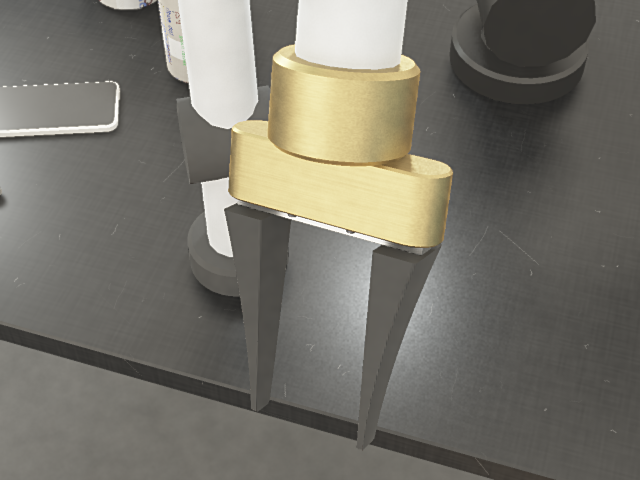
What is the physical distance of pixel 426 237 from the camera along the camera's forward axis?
0.51 m

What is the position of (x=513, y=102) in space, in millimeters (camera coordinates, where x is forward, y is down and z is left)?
(1082, -139, -196)

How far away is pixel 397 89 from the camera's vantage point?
0.50 meters

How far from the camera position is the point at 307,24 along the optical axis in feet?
1.64

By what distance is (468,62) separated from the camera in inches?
42.58

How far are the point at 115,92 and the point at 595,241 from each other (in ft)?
1.63

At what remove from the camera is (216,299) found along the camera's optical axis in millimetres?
925

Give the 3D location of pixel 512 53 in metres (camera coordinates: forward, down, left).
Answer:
(1.047, -0.183, -0.189)

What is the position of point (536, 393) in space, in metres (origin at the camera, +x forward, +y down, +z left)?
(0.864, 0.124, -0.175)

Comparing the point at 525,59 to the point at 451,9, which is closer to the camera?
the point at 525,59

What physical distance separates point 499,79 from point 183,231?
352mm

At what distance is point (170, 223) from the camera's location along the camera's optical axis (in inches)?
38.66

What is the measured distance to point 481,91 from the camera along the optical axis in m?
1.09

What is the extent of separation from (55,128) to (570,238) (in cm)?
50.8

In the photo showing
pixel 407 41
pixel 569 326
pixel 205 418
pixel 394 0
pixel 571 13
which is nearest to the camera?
pixel 394 0

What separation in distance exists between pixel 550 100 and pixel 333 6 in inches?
25.27

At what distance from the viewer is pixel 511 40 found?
3.395 feet

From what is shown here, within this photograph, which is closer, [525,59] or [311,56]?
[311,56]

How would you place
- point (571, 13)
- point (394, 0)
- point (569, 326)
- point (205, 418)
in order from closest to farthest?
point (394, 0) < point (569, 326) < point (571, 13) < point (205, 418)

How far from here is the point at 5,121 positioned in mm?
1058

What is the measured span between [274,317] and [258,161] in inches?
3.78

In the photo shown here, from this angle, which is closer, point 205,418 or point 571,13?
point 571,13

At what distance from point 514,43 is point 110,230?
16.81 inches
